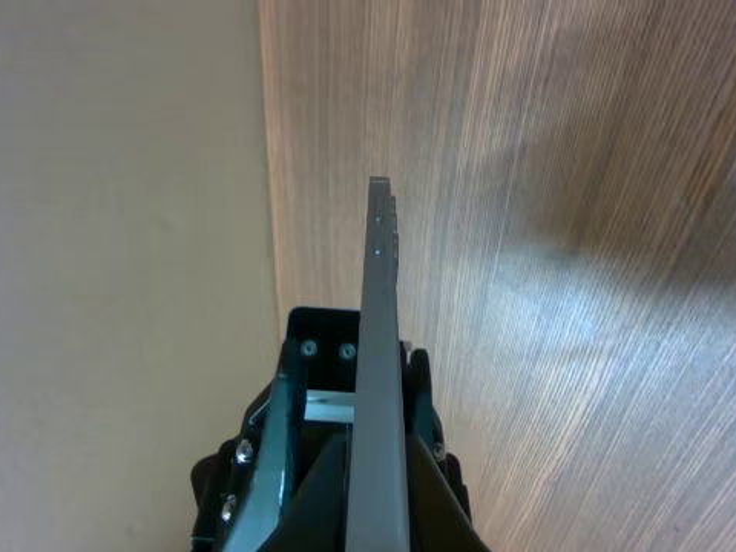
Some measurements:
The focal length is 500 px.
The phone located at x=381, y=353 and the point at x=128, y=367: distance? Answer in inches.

Approximately 20 in

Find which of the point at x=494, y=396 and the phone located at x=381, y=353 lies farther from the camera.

The point at x=494, y=396

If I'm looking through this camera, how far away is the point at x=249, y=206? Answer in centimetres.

Approximately 55 cm

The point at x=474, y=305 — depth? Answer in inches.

Approximately 16 in

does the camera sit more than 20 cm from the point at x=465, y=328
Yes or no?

Yes

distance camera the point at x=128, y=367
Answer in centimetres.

Approximately 53 cm

